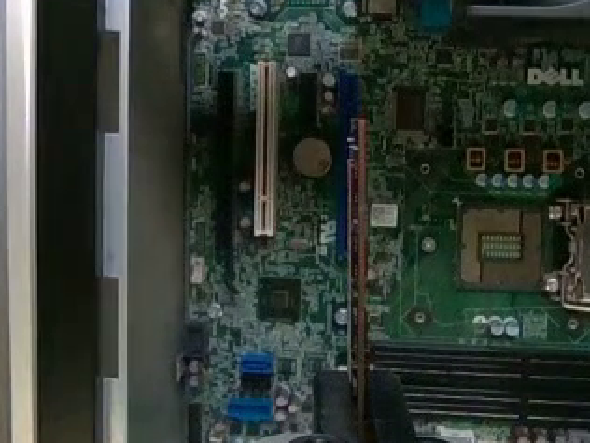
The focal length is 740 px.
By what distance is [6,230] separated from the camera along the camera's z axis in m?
0.408

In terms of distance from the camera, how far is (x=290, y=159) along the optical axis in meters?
0.372

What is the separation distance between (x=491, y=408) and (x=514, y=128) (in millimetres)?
140

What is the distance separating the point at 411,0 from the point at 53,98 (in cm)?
19.6

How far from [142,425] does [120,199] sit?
5.65 inches

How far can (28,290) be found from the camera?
41.1cm

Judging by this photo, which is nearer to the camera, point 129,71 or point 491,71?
point 129,71

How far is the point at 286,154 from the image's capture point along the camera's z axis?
0.371 m

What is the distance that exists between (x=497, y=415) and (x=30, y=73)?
0.301 meters

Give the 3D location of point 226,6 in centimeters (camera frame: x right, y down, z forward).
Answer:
(-3.5, -10.9, 36.7)

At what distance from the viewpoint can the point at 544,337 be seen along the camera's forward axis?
0.371 metres

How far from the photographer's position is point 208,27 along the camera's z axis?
1.213 feet

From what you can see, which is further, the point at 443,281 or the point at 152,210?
the point at 443,281

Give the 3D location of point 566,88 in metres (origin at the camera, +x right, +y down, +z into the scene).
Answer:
(0.132, -0.065, 0.353)

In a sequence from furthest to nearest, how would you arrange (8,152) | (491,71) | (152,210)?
(8,152)
(491,71)
(152,210)

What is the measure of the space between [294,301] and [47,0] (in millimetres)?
209

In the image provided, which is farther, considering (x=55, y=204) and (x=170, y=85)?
(x=170, y=85)

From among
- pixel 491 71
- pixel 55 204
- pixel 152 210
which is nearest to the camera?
pixel 55 204

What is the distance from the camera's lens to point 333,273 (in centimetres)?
37.9

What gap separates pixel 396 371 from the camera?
376 millimetres

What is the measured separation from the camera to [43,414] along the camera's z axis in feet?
0.775

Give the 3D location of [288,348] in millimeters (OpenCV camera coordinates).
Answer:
(-3, 65, 386)

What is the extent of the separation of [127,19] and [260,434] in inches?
9.63
